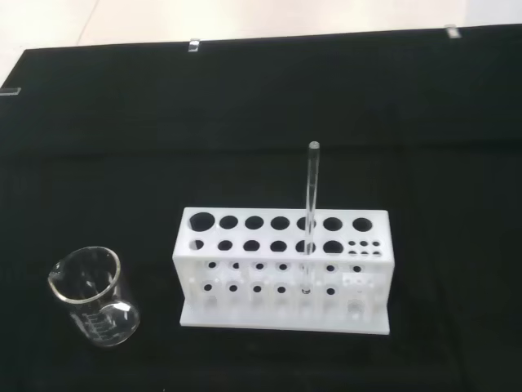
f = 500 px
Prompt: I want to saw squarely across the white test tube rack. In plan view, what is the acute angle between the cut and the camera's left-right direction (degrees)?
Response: ~82°.

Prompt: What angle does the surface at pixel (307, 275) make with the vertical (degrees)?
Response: ~10°.

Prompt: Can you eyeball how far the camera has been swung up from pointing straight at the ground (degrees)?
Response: ~44°.

